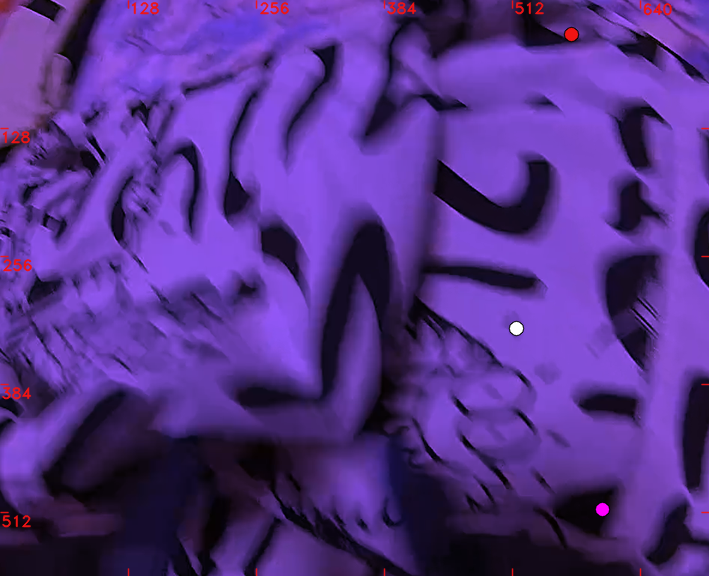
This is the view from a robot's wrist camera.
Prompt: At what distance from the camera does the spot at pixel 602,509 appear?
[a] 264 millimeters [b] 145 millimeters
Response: b

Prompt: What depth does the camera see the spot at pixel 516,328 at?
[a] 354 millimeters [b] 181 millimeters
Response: b

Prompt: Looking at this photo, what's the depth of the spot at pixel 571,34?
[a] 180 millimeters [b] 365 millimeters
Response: a

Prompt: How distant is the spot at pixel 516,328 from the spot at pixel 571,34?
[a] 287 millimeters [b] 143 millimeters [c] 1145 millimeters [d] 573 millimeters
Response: b

